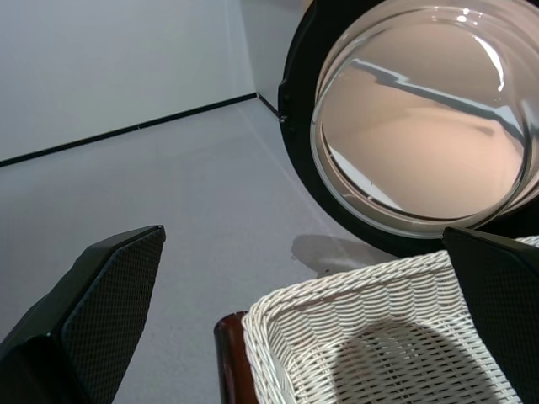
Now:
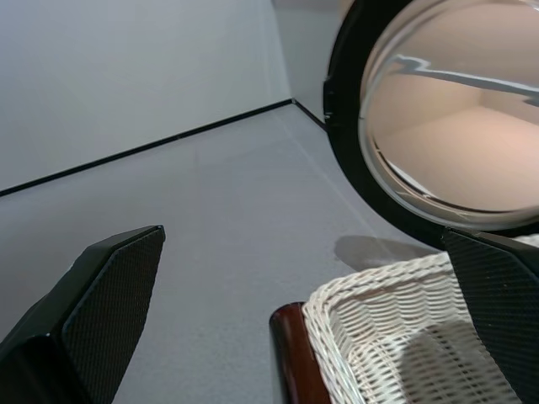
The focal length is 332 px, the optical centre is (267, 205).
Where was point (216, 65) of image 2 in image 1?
[178, 55]
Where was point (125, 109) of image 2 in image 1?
[79, 96]
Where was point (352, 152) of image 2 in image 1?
[306, 156]
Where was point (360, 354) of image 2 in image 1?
[299, 362]
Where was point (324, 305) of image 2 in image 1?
[263, 316]
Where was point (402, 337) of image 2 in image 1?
[340, 344]
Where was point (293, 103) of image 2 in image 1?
[257, 97]
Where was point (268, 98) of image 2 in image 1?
[232, 92]
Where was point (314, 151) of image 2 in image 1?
[276, 148]
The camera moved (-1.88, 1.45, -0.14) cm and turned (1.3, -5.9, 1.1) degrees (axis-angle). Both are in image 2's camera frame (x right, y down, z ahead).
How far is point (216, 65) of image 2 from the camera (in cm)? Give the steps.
Same point in image 1: (178, 55)
Lens distortion: small
With the camera's turn undone = (178, 55) rotated by (-1.3, 5.9, -1.1) degrees = (212, 69)
Shift in x = 212 - 216 = -4 px, too small to triangulate
Depth by eye ≈ 165.1 cm
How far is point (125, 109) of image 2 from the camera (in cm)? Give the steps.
Same point in image 1: (79, 96)
Lens distortion: small
With the camera's turn undone = (79, 96) rotated by (-1.3, 5.9, -1.1) degrees = (121, 113)
Shift in x = 121 - 125 = -4 px, too small to triangulate
Depth by eye ≈ 168.8 cm
